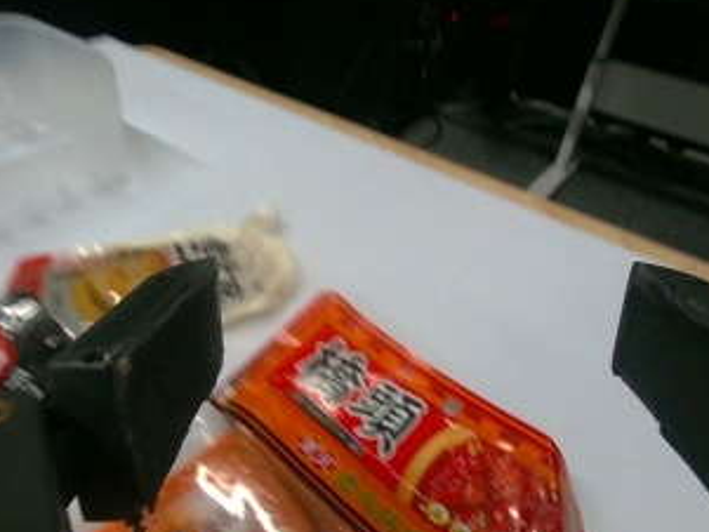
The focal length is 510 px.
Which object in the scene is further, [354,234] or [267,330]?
[354,234]

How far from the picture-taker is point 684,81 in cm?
140.0

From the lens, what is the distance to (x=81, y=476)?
0.067 meters

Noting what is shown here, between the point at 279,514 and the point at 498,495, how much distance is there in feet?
0.297

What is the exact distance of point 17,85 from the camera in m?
0.426

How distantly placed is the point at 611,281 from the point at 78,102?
42.5 cm

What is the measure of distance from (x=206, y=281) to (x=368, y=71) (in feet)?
5.318

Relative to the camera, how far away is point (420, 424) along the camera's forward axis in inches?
9.46

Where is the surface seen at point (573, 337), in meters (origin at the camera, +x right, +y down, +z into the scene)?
(0.134, 0.044, 0.310)

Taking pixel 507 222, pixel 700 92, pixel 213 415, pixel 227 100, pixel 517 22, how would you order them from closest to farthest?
pixel 213 415 < pixel 507 222 < pixel 227 100 < pixel 700 92 < pixel 517 22

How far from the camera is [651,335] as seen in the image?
8.3 cm

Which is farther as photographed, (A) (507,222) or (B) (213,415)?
(A) (507,222)

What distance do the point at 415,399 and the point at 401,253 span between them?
134mm

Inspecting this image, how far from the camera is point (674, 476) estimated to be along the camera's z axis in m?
0.244

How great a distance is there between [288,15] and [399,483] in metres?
1.488

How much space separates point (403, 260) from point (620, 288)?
0.150 meters

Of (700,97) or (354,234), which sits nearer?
(354,234)

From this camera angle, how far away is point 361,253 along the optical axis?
0.358 metres

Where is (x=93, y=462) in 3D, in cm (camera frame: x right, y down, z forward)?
(-3.3, 2.5, 6.6)

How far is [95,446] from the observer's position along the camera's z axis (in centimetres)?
6.5

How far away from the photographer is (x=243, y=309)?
297 millimetres

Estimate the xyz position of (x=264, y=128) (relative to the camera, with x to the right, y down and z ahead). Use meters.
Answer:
(-0.085, -0.131, 0.489)

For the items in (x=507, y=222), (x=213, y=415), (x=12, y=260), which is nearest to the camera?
(x=213, y=415)
